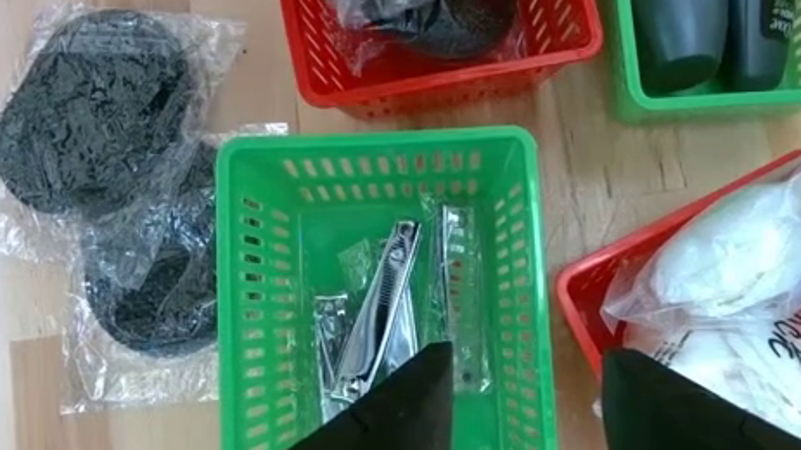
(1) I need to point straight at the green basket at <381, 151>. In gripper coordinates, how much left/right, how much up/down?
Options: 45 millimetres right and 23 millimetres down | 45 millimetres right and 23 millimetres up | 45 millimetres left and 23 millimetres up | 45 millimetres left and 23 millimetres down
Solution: 45 millimetres left and 23 millimetres up
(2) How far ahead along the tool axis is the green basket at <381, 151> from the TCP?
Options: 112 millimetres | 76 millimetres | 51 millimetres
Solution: 112 millimetres
